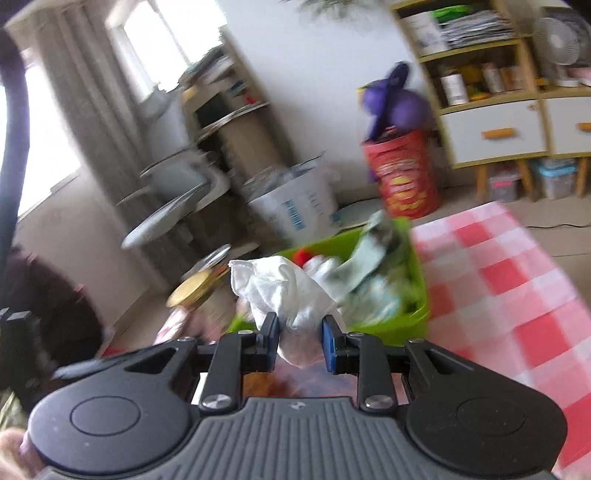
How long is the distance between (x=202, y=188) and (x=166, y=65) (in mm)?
1257

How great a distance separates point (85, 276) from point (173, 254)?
2.061 ft

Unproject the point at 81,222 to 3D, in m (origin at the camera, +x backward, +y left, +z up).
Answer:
(-1.348, 1.382, 0.219)

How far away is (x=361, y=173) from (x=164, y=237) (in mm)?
1232

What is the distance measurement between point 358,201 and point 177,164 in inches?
36.57

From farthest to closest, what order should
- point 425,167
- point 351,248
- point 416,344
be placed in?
1. point 425,167
2. point 351,248
3. point 416,344

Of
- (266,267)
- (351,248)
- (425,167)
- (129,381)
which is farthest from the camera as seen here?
(425,167)

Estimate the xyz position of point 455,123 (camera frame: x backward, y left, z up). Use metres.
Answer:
(-0.715, -0.515, 0.435)

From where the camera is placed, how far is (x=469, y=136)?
0.72 meters

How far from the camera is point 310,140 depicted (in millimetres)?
1331

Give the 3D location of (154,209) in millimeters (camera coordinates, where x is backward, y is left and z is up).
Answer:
(-1538, 891, 294)

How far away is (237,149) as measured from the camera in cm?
125.0

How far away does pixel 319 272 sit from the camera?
0.34 meters

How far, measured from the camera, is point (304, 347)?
126mm

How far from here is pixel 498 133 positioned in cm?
64.4

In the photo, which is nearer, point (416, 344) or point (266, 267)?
point (416, 344)

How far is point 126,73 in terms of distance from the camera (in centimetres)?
137.4

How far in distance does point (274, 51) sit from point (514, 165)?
117.2 centimetres

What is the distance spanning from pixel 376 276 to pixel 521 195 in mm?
952

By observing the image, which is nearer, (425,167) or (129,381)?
(129,381)

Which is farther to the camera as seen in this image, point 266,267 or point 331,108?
point 331,108

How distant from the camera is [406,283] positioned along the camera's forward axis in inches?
12.08

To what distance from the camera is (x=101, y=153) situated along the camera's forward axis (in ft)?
4.19
